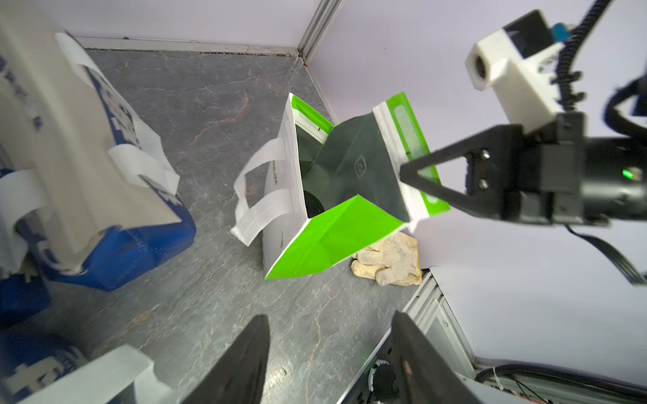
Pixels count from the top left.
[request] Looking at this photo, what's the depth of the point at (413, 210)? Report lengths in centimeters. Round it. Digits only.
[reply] 19
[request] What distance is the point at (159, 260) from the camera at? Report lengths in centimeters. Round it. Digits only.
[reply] 32
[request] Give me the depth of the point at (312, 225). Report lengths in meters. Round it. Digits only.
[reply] 0.20
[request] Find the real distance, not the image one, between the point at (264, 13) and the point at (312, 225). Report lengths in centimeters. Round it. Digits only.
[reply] 55
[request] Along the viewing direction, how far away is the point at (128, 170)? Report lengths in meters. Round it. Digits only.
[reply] 0.17
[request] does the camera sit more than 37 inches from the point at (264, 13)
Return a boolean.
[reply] false
